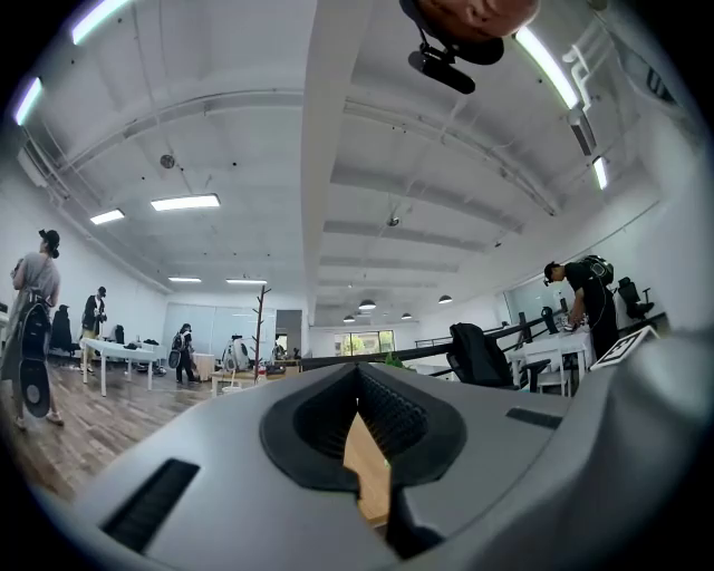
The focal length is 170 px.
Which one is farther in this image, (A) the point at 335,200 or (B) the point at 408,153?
(A) the point at 335,200

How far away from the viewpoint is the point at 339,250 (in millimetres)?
4522

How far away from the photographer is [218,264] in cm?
442.3

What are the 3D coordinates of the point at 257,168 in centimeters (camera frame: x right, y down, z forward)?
(-154.1, -177.5, 207.2)

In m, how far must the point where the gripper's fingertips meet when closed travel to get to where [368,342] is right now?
6.501

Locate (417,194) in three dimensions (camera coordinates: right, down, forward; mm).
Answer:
(1111, -1646, 2789)

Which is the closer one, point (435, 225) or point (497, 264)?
point (435, 225)

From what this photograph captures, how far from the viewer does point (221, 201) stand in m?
2.469

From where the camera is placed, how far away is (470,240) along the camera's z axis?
4.569m

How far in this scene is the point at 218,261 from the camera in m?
4.282

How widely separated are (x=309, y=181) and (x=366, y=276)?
481.8 cm

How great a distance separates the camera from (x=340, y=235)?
3952 millimetres

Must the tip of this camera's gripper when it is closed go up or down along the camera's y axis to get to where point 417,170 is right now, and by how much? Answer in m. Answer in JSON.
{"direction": "up", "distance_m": 1.925}

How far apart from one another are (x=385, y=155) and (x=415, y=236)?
246.1cm

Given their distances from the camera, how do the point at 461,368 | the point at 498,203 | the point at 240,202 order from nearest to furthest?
the point at 461,368 → the point at 240,202 → the point at 498,203

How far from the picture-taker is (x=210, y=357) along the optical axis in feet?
11.629

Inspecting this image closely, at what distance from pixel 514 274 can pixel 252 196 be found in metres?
8.100

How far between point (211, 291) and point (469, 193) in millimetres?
7627

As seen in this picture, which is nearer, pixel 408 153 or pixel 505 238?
pixel 408 153

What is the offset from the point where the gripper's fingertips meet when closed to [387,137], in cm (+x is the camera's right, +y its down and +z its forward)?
(40.7, -206.0, 175.1)

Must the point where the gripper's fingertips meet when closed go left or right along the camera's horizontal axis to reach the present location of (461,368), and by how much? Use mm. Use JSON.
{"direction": "right", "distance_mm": 776}

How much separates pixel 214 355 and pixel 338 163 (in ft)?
19.588

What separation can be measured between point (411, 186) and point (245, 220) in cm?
335.6

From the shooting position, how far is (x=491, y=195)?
110.57 inches

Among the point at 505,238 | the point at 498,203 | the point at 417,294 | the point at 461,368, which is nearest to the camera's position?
the point at 461,368

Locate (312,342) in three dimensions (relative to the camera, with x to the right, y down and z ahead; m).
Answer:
(-1.610, 2.149, 5.823)

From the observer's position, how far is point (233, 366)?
165.4 cm
